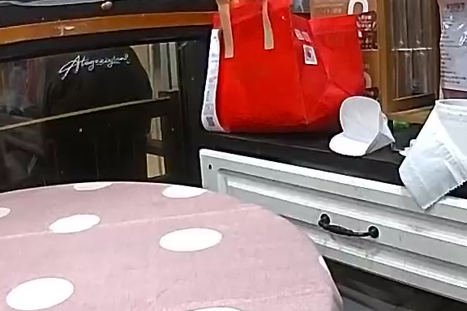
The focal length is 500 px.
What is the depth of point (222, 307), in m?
0.406
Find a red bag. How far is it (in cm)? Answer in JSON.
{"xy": [284, 71], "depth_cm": 83.7}
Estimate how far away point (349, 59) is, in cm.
90.0
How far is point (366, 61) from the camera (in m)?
0.960
